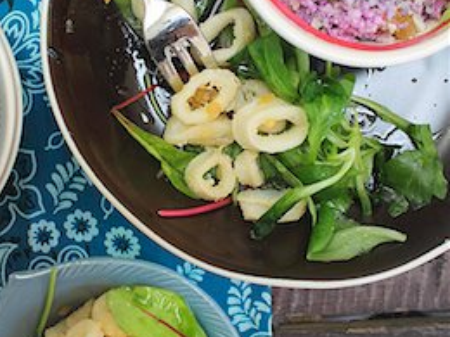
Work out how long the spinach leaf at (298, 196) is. Probably 3 in.
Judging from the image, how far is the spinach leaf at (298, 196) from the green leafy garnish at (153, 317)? I'd say 4 in.
